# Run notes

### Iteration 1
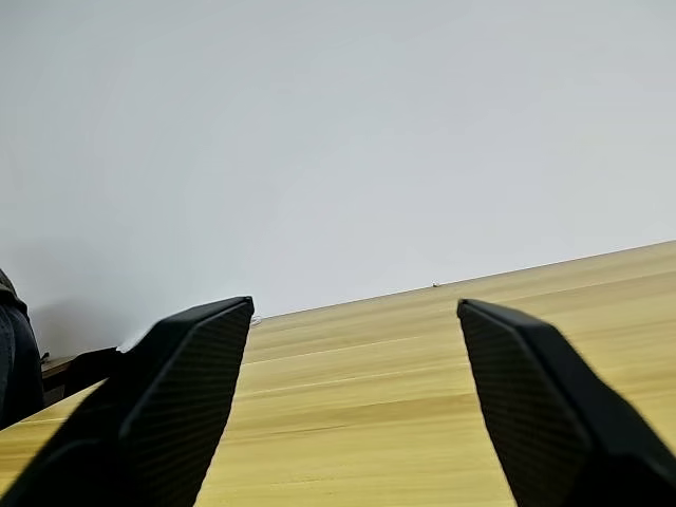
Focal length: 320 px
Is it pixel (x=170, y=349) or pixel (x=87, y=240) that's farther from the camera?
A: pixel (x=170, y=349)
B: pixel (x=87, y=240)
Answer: B
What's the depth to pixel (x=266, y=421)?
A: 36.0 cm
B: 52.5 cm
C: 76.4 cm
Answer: A
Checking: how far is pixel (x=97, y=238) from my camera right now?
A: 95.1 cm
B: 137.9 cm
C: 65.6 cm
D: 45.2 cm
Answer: A
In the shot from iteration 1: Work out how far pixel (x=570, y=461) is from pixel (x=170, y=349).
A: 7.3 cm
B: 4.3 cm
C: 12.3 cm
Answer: A
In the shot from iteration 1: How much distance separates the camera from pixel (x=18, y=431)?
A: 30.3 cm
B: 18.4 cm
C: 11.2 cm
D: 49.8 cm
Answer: D

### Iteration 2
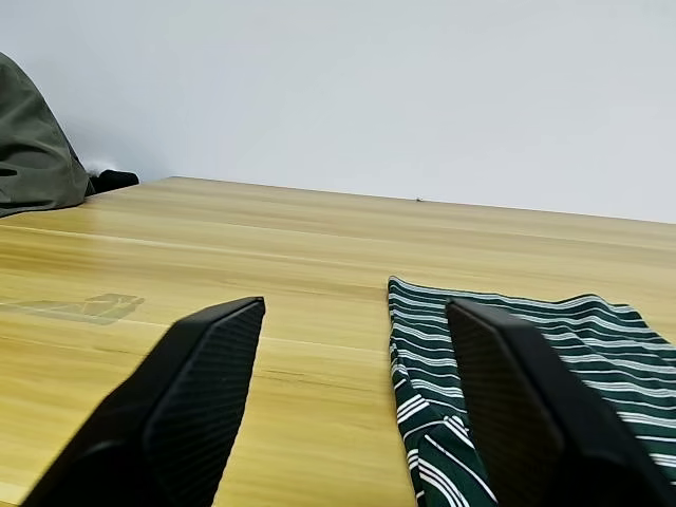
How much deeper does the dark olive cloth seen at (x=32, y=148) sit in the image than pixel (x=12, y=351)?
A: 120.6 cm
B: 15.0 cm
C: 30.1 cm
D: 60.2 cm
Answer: C
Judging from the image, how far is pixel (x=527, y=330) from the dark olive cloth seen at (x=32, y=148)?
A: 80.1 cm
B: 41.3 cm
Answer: A
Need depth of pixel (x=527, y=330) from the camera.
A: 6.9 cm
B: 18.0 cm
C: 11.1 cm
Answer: A
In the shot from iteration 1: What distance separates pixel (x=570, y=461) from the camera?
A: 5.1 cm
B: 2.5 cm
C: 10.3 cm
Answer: A
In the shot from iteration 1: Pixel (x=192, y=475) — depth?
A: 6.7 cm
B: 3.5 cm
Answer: A
